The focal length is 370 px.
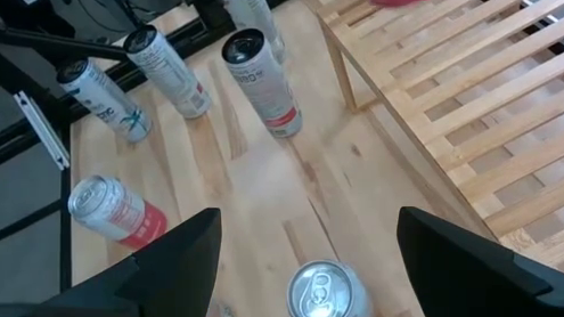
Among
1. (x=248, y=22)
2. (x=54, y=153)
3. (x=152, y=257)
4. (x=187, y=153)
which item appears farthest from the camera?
(x=54, y=153)

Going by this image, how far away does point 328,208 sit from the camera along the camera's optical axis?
17.99 inches

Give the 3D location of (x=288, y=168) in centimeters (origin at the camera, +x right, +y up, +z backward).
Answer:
(0.9, -1.3, -50.7)

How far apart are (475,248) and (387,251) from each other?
348mm

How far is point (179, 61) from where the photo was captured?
21.63 inches

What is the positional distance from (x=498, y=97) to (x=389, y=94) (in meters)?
0.080

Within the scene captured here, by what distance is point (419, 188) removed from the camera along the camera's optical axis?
0.430 m

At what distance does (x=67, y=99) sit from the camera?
28.86 inches

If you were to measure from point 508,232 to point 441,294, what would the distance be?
17.4 centimetres

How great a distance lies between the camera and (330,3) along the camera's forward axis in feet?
1.283

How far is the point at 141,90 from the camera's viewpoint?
716 millimetres

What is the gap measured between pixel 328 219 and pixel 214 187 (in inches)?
6.98

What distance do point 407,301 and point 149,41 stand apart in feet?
1.479

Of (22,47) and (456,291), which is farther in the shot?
(22,47)

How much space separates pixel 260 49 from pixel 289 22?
28.2 centimetres

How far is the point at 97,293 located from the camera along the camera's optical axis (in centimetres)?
5.9

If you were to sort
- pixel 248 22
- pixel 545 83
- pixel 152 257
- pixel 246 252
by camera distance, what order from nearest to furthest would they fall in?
pixel 152 257
pixel 545 83
pixel 246 252
pixel 248 22

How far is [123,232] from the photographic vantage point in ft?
1.503

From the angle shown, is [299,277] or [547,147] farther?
[299,277]

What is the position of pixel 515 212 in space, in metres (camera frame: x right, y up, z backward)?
(0.146, -0.034, -0.228)

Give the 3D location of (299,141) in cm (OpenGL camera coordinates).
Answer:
(2.4, 2.3, -52.4)

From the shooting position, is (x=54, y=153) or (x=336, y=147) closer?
(x=336, y=147)

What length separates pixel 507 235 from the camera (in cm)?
22.4
